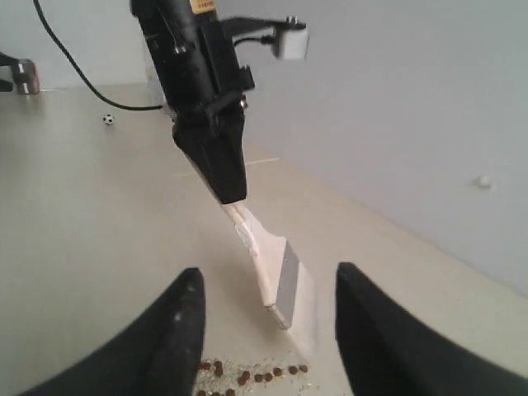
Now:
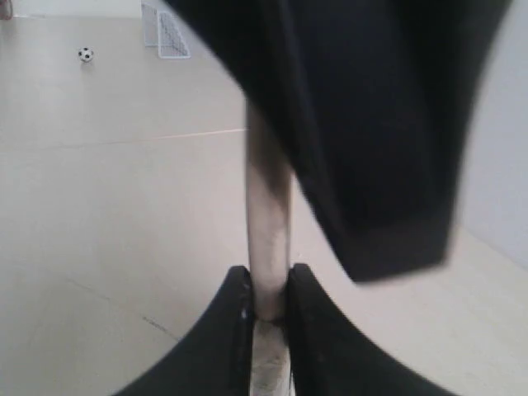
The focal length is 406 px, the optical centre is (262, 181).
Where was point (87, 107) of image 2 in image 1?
[116, 159]
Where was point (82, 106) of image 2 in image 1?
[112, 159]
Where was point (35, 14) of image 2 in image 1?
[58, 87]
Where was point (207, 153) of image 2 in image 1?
hidden
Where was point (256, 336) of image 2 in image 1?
moved
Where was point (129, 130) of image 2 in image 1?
[148, 172]
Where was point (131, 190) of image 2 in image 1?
[155, 210]
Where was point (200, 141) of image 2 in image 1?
hidden
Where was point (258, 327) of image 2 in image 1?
moved
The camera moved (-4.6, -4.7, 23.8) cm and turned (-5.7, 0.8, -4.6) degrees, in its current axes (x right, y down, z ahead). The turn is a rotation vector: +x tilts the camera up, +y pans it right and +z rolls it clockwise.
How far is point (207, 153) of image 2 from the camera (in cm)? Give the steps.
Same point in image 1: hidden, so can't triangulate
Depth by eye ≈ 60.0 cm
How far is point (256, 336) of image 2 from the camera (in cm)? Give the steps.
Same point in image 1: it moved, so can't triangulate
Depth by eye ≈ 11.1 cm
